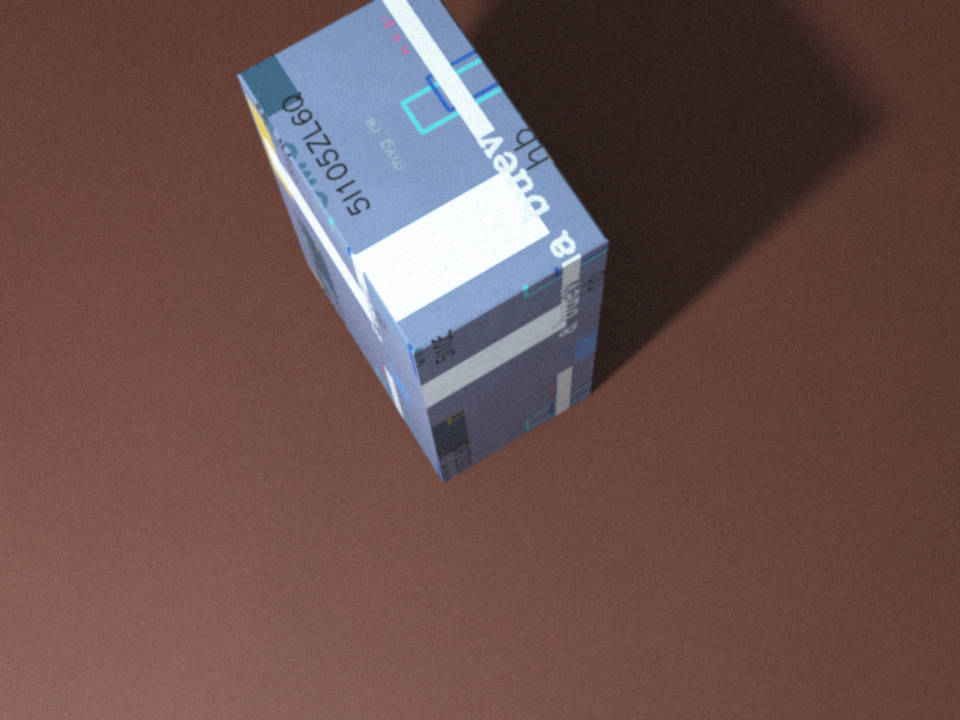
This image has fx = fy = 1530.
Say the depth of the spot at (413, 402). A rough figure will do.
About 51 cm
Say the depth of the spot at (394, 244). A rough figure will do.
About 44 cm
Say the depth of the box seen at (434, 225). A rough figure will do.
About 44 cm
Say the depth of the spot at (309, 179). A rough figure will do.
About 45 cm
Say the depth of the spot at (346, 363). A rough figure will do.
About 59 cm
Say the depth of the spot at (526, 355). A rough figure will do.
About 49 cm
